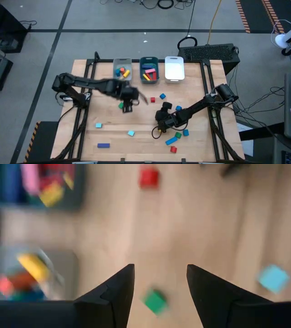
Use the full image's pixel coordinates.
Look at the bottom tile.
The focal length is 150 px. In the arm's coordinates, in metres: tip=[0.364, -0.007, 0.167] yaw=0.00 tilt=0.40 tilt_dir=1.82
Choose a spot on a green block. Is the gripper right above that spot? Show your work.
Green block: pixel (155, 301)
Going straight down, the gripper lands at: (161, 260)
Offset right in the picture ≈ -0.011 m
Offset up in the picture ≈ -0.071 m
Picture right, in the arm's axes = (cos(yaw), sin(yaw)) = (cos(0.00), sin(0.00)) = (1.000, 0.000)
Picture up, in the arm's axes = (-sin(yaw), cos(yaw)) = (0.000, 1.000)
Move = offset right × picture right + offset up × picture up = -0.011 × (1.000, 0.000) + (-0.071) × (0.000, 1.000) = (-0.011, -0.071) m
Goal = tip + move = (0.364, -0.007) + (-0.011, -0.071) = (0.353, -0.078) m
Length of the move = √((-0.011)² + (-0.071)²) = 0.072 m
Lined up (within 0.02 m)? 0.072 ≥ 0.02, so no
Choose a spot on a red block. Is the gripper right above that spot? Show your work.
Red block: pixel (148, 177)
Going straight down, the gripper lands at: (161, 260)
Offset right in the picture ≈ -0.022 m
Offset up in the picture ≈ 0.149 m
Picture right, in the arm's axes = (cos(yaw), sin(yaw)) = (cos(0.00), sin(0.00)) = (1.000, 0.000)
Picture up, in the arm's axes = (-sin(yaw), cos(yaw)) = (0.000, 1.000)
Move = offset right × picture right + offset up × picture up = -0.022 × (1.000, 0.000) + 0.149 × (0.000, 1.000) = (-0.022, 0.149) m
Goal = tip + move = (0.364, -0.007) + (-0.022, 0.149) = (0.342, 0.142) m
Length of the move = √((-0.022)² + 0.149²) = 0.151 m
Lined up (within 0.02 m)? 0.151 ≥ 0.02, so no
